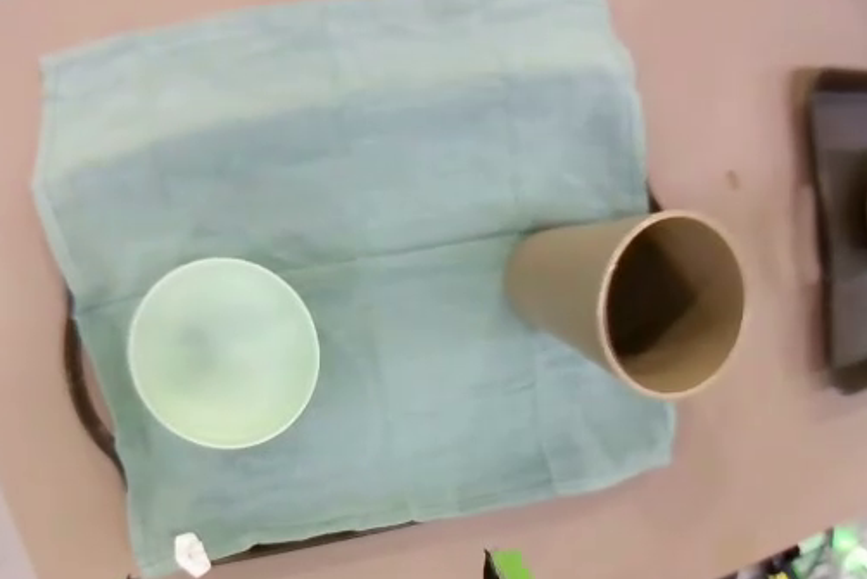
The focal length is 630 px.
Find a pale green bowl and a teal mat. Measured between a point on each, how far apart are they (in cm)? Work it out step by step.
Pale green bowl: at (223, 353), depth ≈ 40.6 cm
Teal mat: at (349, 175), depth ≈ 38.9 cm
Gap across the image ≈ 14.1 cm
Depth gap = 40.6 − 38.9 = 1.7 cm
Straight-line distance = √(gap across the image² + depth gap²) = √(14.1² + 1.7²) = 14.2 cm
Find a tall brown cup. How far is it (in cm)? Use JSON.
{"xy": [643, 305], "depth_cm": 36.4}
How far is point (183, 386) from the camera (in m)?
0.41
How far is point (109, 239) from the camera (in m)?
0.39
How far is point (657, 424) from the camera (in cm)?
43.3
